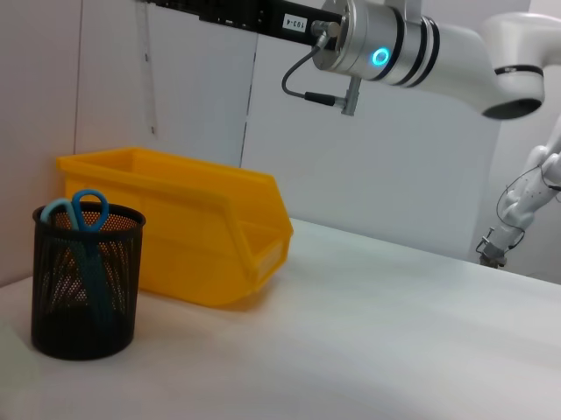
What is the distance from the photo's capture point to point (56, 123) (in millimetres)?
531

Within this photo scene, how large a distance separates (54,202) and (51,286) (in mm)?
65

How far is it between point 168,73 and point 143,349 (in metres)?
0.385

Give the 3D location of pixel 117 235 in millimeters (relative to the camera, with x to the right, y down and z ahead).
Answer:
(-116, 17, 393)

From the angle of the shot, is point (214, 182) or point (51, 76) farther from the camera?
point (214, 182)

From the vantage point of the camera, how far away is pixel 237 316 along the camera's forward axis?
1.708ft

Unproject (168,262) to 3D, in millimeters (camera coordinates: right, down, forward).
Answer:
(-104, 50, 522)

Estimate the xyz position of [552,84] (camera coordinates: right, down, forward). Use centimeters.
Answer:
(116.0, -53.6, 225.5)

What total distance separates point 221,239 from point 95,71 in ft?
0.761

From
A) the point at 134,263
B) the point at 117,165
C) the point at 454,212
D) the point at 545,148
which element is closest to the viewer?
the point at 134,263

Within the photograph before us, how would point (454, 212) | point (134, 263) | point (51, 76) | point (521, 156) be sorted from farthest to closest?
1. point (521, 156)
2. point (454, 212)
3. point (51, 76)
4. point (134, 263)

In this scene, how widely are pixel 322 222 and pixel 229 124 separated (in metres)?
0.228

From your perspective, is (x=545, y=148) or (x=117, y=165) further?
(x=545, y=148)

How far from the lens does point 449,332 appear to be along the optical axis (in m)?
0.561

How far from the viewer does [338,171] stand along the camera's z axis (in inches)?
34.91

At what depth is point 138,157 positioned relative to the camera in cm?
64.2

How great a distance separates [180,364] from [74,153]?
26.7 cm

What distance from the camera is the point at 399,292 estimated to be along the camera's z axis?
0.650m

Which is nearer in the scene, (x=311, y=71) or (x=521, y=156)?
(x=311, y=71)

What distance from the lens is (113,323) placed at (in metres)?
0.416

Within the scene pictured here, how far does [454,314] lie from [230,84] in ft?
1.584

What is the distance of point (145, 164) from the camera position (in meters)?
0.641

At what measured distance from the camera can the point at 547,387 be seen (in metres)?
0.479
